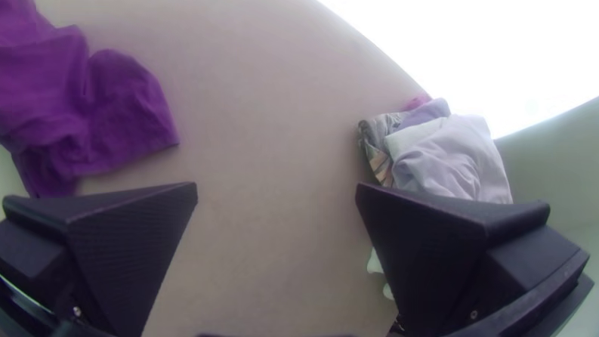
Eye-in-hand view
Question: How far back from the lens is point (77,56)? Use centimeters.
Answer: 21.8 centimeters.

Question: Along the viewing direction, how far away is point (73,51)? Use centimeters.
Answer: 21.6 centimeters.

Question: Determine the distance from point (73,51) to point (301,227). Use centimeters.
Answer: 39.2 centimeters.

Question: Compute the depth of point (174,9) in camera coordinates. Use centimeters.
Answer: 31.0 centimeters.

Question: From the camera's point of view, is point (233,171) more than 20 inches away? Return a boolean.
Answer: False

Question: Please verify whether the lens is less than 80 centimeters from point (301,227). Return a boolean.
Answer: True

